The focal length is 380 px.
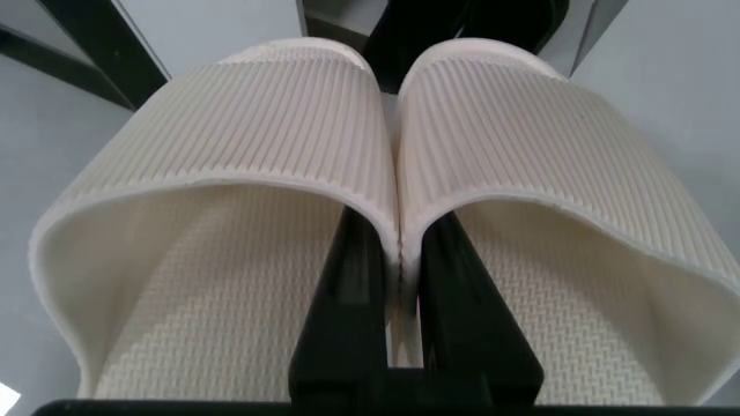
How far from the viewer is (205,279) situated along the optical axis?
0.685 ft

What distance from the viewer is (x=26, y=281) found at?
730mm

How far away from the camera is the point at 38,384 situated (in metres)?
0.660

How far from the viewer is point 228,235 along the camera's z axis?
212mm

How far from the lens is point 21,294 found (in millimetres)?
724
